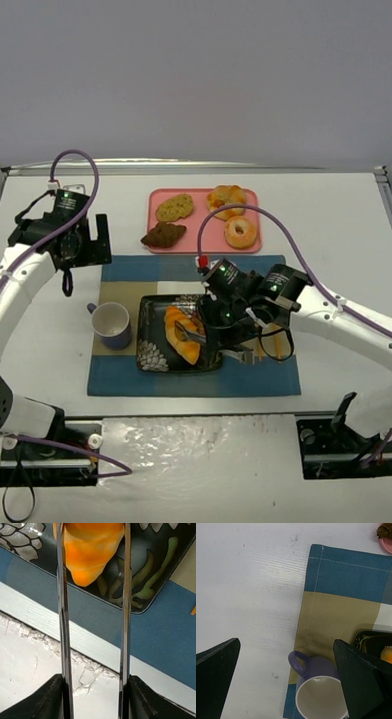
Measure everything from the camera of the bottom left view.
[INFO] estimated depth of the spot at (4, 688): 14.9 inches
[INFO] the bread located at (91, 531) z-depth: 7.7 inches
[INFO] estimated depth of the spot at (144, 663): 11.6 inches
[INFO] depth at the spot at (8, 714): 3.4 inches
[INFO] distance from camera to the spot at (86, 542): 7.9 inches
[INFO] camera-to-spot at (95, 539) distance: 7.9 inches
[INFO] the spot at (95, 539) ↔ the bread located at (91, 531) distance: 0.3 inches
